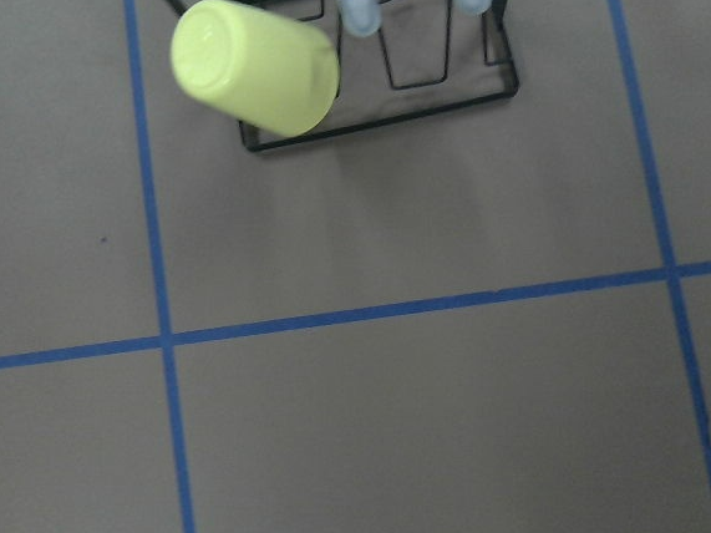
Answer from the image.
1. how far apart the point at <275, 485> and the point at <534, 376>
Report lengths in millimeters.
Approximately 221 millimeters.
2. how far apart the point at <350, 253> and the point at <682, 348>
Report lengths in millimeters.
Approximately 265 millimeters.
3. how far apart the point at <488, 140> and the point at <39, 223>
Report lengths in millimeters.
Approximately 385 millimeters.
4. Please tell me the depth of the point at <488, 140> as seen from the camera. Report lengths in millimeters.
Approximately 467 millimeters.
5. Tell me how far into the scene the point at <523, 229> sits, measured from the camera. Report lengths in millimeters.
Approximately 458 millimeters.
